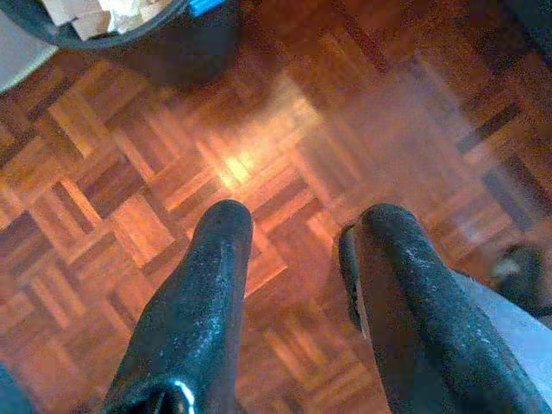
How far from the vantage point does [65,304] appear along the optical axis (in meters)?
0.676

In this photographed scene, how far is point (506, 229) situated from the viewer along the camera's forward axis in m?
0.600

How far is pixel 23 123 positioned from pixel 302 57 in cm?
55.7

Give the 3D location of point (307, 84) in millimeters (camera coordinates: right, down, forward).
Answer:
(54, -226, 617)

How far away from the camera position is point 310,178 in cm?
62.7

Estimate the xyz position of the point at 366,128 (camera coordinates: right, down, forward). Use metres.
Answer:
(0.159, -0.146, 0.611)

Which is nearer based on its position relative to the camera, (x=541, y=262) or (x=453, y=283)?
(x=453, y=283)

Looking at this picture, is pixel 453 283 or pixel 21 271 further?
pixel 21 271

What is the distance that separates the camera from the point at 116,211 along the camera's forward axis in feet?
2.175

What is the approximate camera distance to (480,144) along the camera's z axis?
0.596 meters

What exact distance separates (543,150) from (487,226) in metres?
0.159

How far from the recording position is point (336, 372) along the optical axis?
0.629 meters

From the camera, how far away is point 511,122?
0.588m

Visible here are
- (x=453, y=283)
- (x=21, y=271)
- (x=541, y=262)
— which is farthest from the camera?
(x=21, y=271)

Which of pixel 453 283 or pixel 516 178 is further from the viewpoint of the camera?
pixel 516 178

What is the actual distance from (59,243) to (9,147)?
22.0 centimetres

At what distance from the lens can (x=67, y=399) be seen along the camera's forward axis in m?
0.683

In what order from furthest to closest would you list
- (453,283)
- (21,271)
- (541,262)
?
(21,271)
(541,262)
(453,283)

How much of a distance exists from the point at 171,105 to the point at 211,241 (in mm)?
630

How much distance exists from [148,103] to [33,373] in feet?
1.914

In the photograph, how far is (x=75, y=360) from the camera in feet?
2.221

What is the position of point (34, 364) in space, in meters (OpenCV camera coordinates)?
(-0.484, 0.305, 0.692)

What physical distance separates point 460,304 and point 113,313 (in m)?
0.715
